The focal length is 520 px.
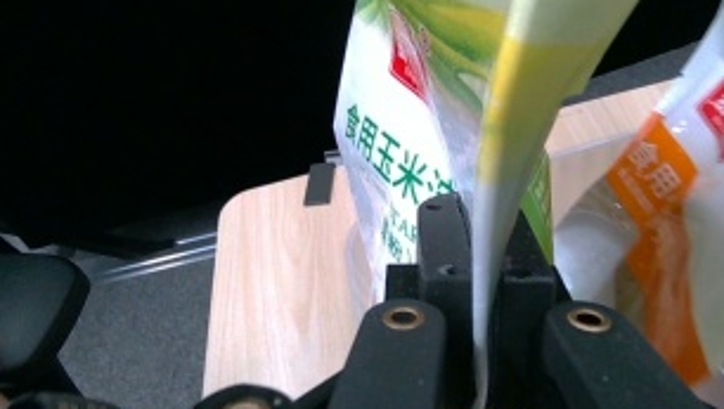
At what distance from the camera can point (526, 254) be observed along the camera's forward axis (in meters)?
0.080

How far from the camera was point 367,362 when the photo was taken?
0.203 ft

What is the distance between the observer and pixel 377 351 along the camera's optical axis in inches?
2.51

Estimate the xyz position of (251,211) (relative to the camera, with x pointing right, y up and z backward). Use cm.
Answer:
(-8.7, -0.6, -42.7)

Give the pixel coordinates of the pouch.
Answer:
(469, 67)

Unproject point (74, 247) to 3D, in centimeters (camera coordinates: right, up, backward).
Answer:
(-65.3, -9.7, -124.4)

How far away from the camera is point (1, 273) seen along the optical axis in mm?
367

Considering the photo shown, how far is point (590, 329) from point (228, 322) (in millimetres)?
329

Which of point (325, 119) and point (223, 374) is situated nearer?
point (223, 374)

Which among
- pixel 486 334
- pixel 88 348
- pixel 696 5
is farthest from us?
pixel 88 348

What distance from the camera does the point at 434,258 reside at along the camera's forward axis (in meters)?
0.082

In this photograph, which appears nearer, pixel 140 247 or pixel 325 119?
pixel 325 119

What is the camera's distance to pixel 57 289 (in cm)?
35.5

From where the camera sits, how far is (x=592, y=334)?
0.064m

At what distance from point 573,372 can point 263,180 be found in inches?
43.57

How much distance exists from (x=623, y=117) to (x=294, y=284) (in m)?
0.287

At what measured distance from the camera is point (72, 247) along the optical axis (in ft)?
4.071

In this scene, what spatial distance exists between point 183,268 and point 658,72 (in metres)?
1.226
